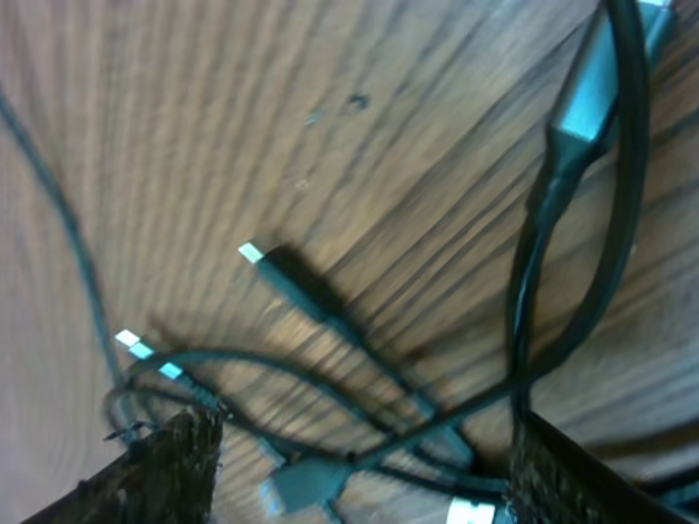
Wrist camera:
which farther the point at <656, 312> vs the point at <238, 96>	the point at <238, 96>
the point at <456, 139> distance from lens	9.7 centimeters
direct distance the point at <274, 192>–the point at <112, 390>	17.8 centimeters
the point at <274, 192> range from camera	13.0 centimeters
